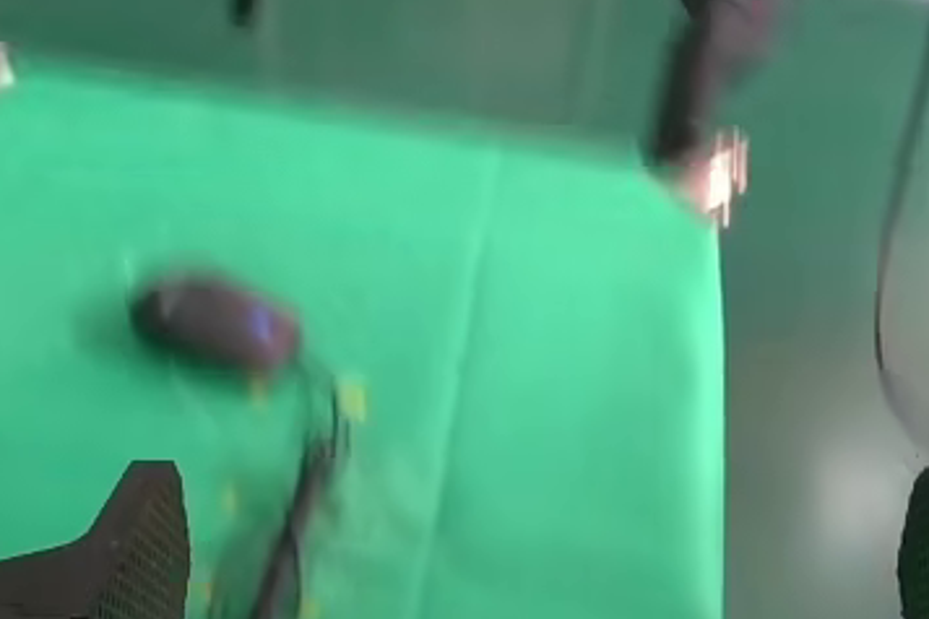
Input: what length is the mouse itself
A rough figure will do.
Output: Approx. 10 centimetres.
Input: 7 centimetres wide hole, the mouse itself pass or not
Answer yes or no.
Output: Yes.
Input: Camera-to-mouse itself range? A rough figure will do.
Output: Approx. 66 centimetres.
